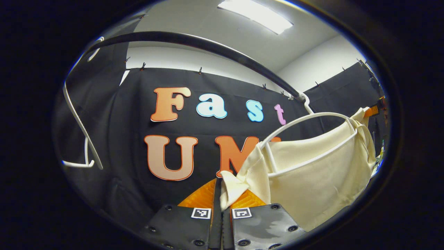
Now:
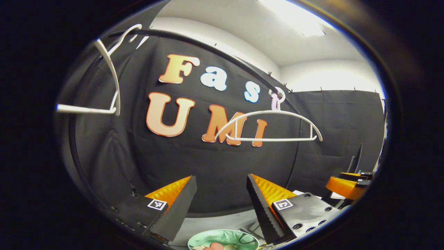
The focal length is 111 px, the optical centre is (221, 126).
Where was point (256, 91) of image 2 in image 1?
[258, 108]
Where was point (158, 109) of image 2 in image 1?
[158, 153]
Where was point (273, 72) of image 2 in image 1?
[267, 83]
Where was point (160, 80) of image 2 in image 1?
[152, 119]
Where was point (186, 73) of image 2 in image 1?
[179, 107]
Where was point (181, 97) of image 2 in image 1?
[181, 136]
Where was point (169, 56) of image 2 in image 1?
[156, 90]
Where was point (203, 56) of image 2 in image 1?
[192, 83]
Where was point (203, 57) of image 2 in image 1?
[192, 85]
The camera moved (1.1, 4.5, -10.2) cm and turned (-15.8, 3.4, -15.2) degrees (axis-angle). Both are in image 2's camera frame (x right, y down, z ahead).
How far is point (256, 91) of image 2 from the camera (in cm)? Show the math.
Same point in image 1: (258, 108)
Lens distortion: too large to triangulate
Estimated depth ≈ 98.2 cm
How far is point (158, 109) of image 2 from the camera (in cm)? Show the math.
Same point in image 1: (158, 153)
Lens distortion: too large to triangulate
Estimated depth ≈ 63.2 cm
